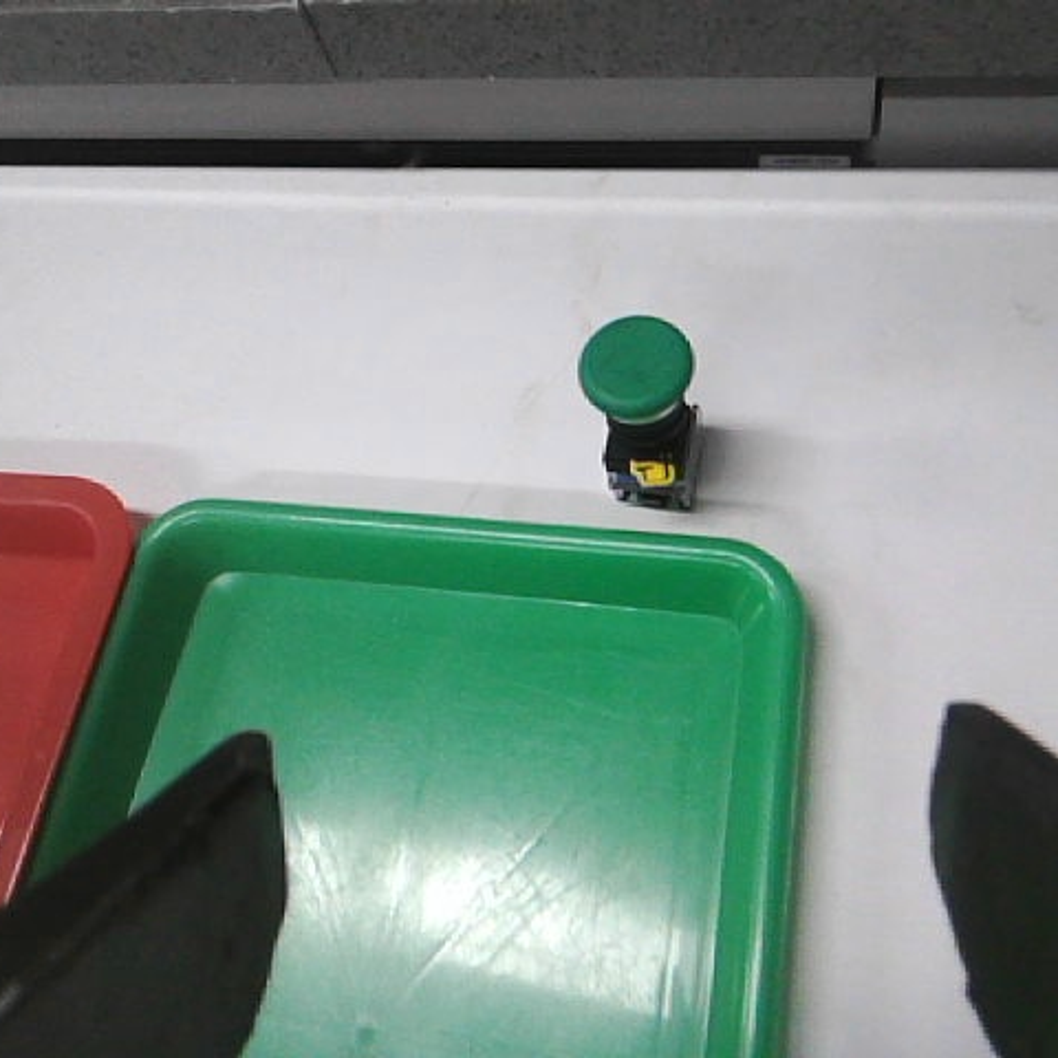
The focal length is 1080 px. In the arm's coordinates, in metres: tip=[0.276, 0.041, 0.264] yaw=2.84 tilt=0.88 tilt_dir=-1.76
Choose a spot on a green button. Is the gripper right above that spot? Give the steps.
Green button: at (644, 411)
Where the gripper would land: (733, 1004)
Offset right in the image ≈ -0.012 m
Offset up in the image ≈ 0.167 m
Image right, in the arm's axes = (cos(yaw), sin(yaw)) = (cos(2.84), sin(2.84)) = (-0.955, 0.297)
Image up, in the arm's axes = (-sin(yaw), cos(yaw)) = (-0.297, -0.955)
Move = offset right · image right + offset up · image up = -0.012 · (-0.955, 0.297) + 0.167 · (-0.297, -0.955) = (-0.038, -0.163) m
Goal = tip + move = (0.276, 0.041) + (-0.038, -0.163) = (0.238, -0.122) m
Length of the move = √((-0.038)² + (-0.163)²) = 0.167 m
Lined up (within 0.02 m)? 0.167 ≥ 0.02, so no
